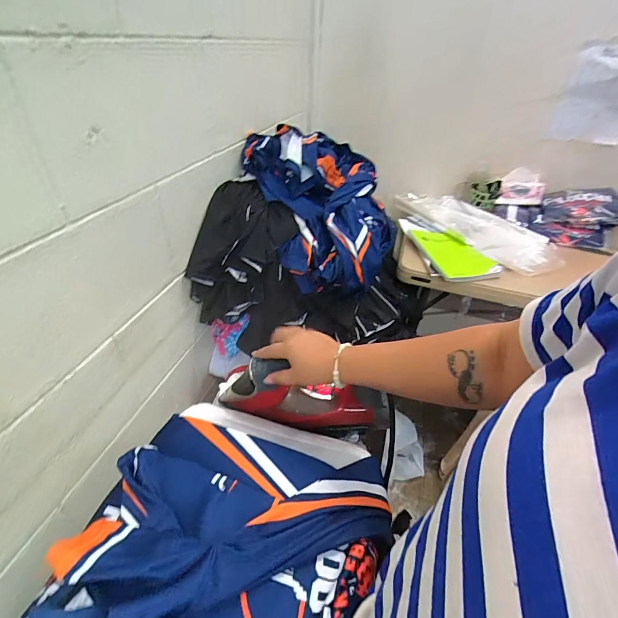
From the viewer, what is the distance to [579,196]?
3.845ft

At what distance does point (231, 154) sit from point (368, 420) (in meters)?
0.699

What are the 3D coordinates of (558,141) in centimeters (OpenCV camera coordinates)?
(82.7, -55.7, 118.0)

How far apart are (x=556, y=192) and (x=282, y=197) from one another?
1029mm

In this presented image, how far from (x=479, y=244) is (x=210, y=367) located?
0.895 meters

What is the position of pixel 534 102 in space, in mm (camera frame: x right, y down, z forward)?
(699, -640, 1102)

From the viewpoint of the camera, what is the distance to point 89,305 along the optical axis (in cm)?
56.6

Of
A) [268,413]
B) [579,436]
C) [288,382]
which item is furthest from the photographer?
[268,413]

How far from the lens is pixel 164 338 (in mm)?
794

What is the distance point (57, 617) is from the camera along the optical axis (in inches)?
14.09

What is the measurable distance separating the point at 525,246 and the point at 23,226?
1193 mm

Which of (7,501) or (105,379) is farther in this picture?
(105,379)

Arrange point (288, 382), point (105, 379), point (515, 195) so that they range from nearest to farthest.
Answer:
1. point (288, 382)
2. point (105, 379)
3. point (515, 195)

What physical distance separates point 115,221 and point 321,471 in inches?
20.19

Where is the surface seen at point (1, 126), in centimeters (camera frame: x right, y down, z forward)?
(-34.8, -20.6, 40.2)

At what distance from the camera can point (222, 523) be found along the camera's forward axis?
0.424 m

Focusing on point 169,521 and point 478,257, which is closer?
point 169,521

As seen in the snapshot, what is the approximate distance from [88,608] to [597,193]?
1.575 metres

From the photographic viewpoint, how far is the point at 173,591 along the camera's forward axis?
36.2 centimetres

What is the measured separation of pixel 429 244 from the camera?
41.83 inches

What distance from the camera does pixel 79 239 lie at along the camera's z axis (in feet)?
1.710

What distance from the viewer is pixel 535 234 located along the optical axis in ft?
3.770
